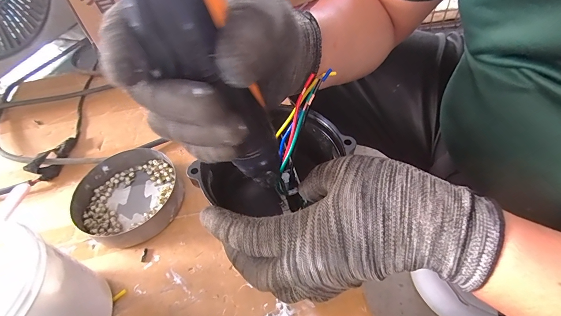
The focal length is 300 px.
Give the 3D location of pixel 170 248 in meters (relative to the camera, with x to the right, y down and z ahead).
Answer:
(-0.108, 0.089, 0.297)

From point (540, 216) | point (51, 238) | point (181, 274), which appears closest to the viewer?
point (540, 216)

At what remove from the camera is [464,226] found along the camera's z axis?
0.580 feet

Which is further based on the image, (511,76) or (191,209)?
(191,209)

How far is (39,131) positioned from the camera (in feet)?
1.40

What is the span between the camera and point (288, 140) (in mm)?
270

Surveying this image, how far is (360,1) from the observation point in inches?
13.88

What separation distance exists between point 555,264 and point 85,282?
0.32 meters

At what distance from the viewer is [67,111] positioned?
0.45 metres

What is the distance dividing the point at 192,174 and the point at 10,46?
49.3cm

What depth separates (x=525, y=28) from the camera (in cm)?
22.0

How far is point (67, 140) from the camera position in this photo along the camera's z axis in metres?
0.40

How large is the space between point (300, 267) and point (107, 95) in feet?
1.37

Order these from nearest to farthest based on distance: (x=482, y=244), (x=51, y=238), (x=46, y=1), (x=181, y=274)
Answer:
(x=482, y=244)
(x=181, y=274)
(x=51, y=238)
(x=46, y=1)

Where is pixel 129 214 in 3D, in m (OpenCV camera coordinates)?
(-0.163, 0.061, 0.325)

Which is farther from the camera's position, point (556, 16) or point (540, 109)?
point (540, 109)

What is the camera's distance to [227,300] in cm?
26.2

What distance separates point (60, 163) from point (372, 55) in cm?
40.6

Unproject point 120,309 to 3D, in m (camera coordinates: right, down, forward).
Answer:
(-0.141, 0.133, 0.265)

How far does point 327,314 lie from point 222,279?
97mm

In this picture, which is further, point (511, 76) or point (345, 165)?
point (511, 76)

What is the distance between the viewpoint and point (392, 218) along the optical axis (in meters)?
0.19

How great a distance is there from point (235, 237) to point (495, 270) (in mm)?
155
